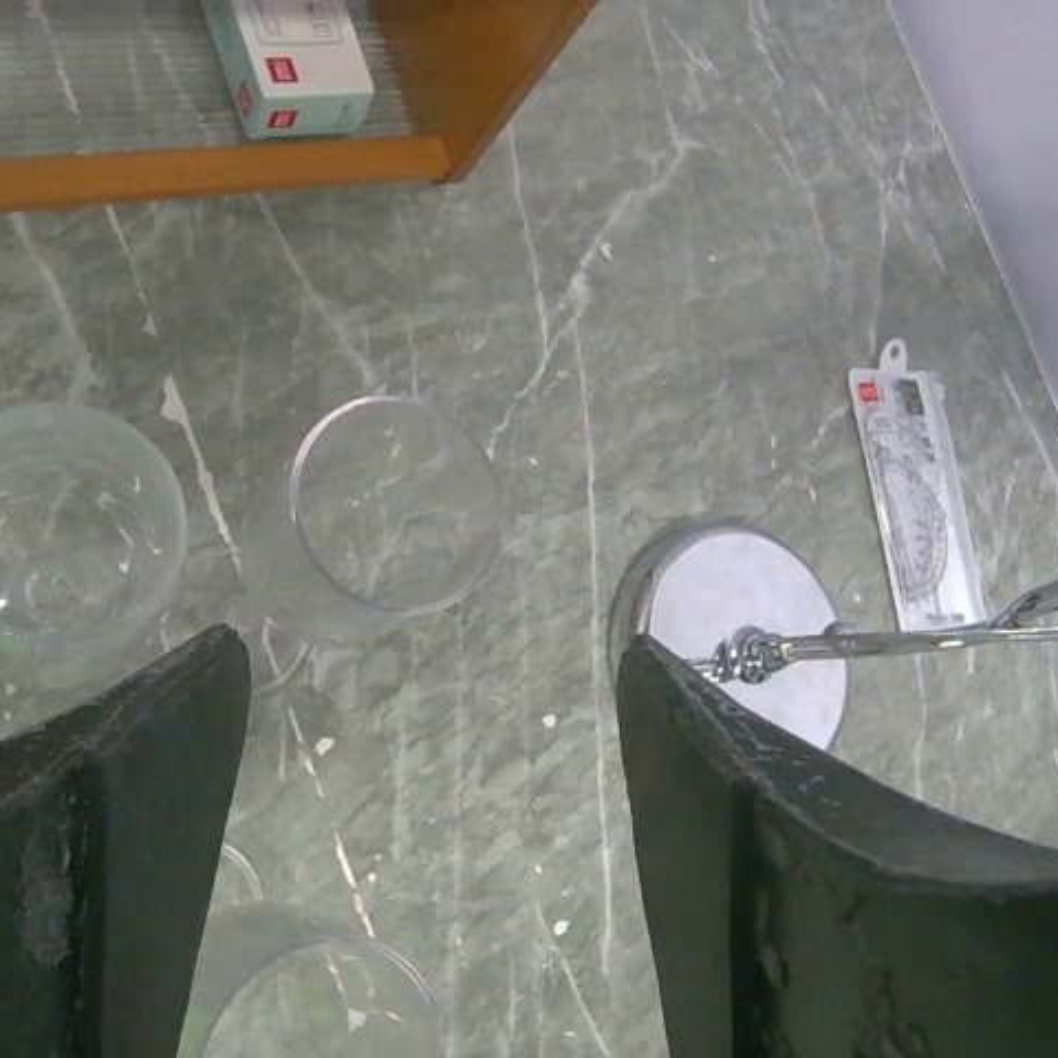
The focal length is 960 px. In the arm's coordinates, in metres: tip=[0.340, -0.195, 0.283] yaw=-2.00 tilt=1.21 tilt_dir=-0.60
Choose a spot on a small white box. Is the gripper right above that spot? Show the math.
Small white box: pixel (287, 42)
Spot straight below the gripper: (179, 745)
Error right in the picture ≈ 0.008 m
Error up in the picture ≈ 0.304 m
Picture right, in the arm's axes = (cos(yaw), sin(yaw)) = (cos(-2.00), sin(-2.00)) = (-0.416, -0.909)
Picture up, in the arm's axes = (-sin(yaw), cos(yaw)) = (0.909, -0.416)
Move = error right × picture right + error up × picture up = 0.008 × (-0.416, -0.909) + 0.304 × (0.909, -0.416) = (0.273, -0.134) m
Target = tip + move = (0.340, -0.195) + (0.273, -0.134) = (0.613, -0.329) m
Distance to move = √(0.273² + (-0.134)²) = 0.304 m
Lined up (within 0.02 m)? 0.304 ≥ 0.02, so no
